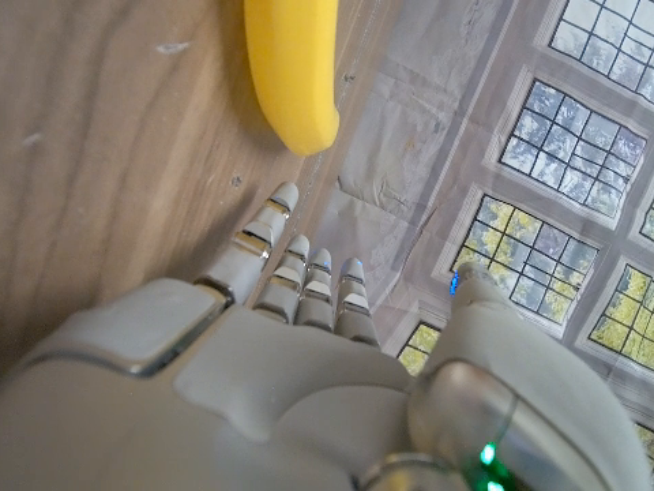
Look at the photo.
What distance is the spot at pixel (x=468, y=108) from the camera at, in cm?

Maybe 60 centimeters.

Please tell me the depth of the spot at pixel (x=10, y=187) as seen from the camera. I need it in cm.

Looks like 6 centimeters.

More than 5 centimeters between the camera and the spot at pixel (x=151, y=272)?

Yes

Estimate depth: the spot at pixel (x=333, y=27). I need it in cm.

Roughly 12 centimeters.

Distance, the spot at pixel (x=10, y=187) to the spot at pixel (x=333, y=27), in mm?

Close to 106 millimeters.

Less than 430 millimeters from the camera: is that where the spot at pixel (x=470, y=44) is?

No

